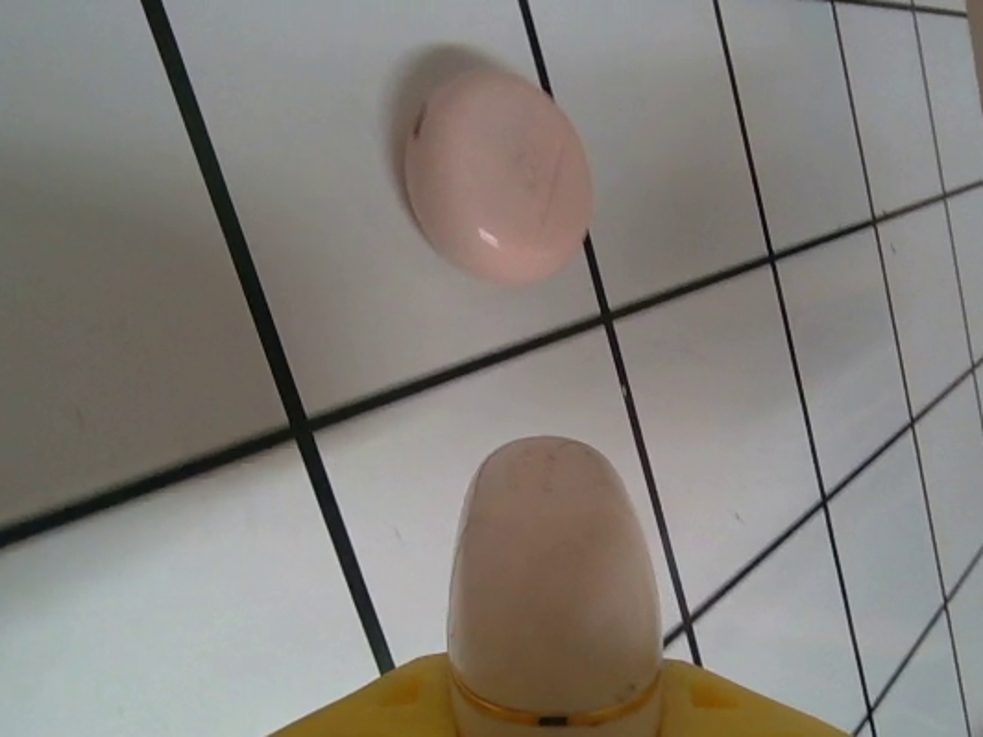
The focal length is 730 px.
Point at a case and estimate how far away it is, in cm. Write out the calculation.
Pixel: (497, 172)
Endpoints: (497, 69), (497, 283)
Apparent size = 283 - 69 = 214 px
Actual size ≈ 4.9 cm
Depth = focal length · actual size / apparent size = 730 · 4.9 / 214 = 16.7 cm
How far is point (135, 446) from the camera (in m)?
0.130
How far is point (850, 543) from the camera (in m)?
0.311
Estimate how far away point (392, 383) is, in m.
0.166
